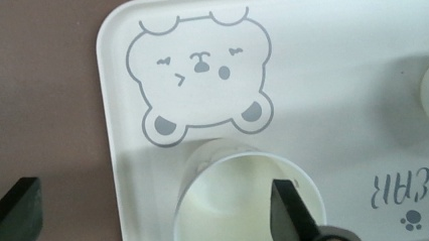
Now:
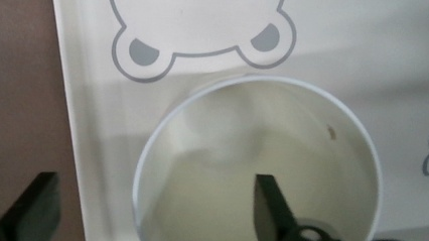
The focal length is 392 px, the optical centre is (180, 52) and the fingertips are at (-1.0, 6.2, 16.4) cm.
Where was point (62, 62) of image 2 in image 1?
[109, 135]
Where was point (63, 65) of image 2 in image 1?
[109, 137]
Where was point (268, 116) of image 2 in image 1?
[257, 176]
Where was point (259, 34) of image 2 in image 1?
[247, 109]
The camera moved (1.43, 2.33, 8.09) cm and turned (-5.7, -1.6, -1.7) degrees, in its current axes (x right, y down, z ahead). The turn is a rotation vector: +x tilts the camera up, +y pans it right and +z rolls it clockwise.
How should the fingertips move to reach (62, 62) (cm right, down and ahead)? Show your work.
Match in image 1: (109, 135)
Lens distortion: small
With the camera's turn undone = (109, 135) rotated by (5.7, 1.6, 1.7) degrees = (119, 93)
Shift in x = 119 − 62 = 57 px
Pixels from centre = 119 − 180 = -61 px
Depth = (focal length × move right − pixels from centre × move ahead) / shift = (392 × 1.43 − (-61) × 8.09) / 57 = (560.56 − (-493.49)) / 57 = 1054.05 / 57 = 18.5 cm
Right of the camera = (x − centre x) × depth / focal length = (62 − 180) × 18.5 / 392 = -5.6 cm
Down from the camera = (y − centre y) × depth / focal length = (62 − 52) × 18.5 / 392 = 0.5 cm
Offset = (right, down, depth) − fingertips = (-5.6, 0.5, 18.5) − (-1.0, 6.2, 16.4) = (-4.6, -5.7, 2.1) cm
Between the fingers? no
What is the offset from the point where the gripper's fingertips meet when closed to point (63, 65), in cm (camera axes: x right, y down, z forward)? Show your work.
Match in image 1: (109, 137)
Lens distortion: small
With the camera's turn undone = (109, 137) rotated by (5.7, 1.6, 1.7) degrees = (119, 95)
Shift in x = 119 − 63 = 56 px
Pixels from centre = 119 − 180 = -61 px
Depth = (focal length × move right − pixels from centre × move ahead) / shift = (392 × 1.43 − (-61) × 8.09) / 56 = (560.56 − (-493.49)) / 56 = 1054.05 / 56 = 18.8 cm
Right of the camera = (x − centre x) × depth / focal length = (63 − 180) × 18.8 / 392 = -5.6 cm
Down from the camera = (y − centre y) × depth / focal length = (65 − 52) × 18.8 / 392 = 0.6 cm
Offset = (right, down, depth) − fingertips = (-5.6, 0.6, 18.8) − (-1.0, 6.2, 16.4) = (-4.6, -5.6, 2.4) cm
Between the fingers? no
